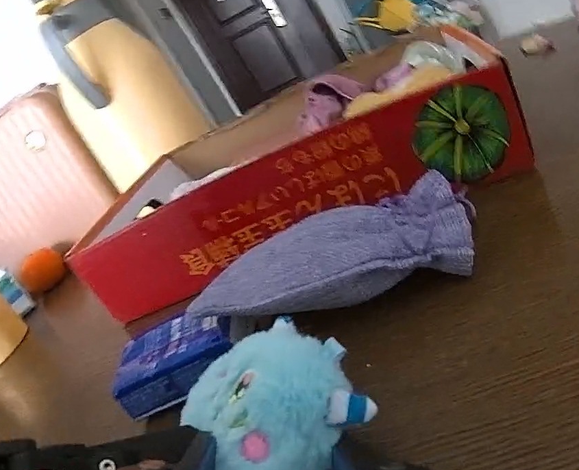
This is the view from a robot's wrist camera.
Q: Camera-wise, point column 205, row 142 or point column 477, row 56, which is closer? Tell me briefly.
A: Looks like point column 477, row 56.
Q: Distance of point column 119, row 264 from the lens? Tell me briefly.
A: Maybe 0.35 meters.
Q: camera to point column 150, row 78 longer than camera to point column 274, row 215?
A: yes
Q: I'd like the distance from the camera to point column 279, row 30. Answer in a sentence.
A: The depth is 4.57 meters.
Q: Point column 561, row 271: more than 0.39 meters from the lens or not?
A: no
Q: Please estimate how far point column 274, row 215 lies from point column 561, row 271. Answer in a sentence.
A: The distance is about 0.18 meters.
